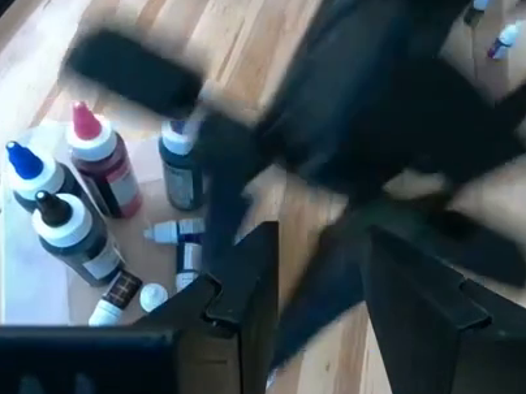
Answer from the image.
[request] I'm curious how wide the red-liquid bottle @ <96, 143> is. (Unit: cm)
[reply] 3.2 centimeters.
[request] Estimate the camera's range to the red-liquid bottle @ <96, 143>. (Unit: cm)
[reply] 25.5 centimeters.
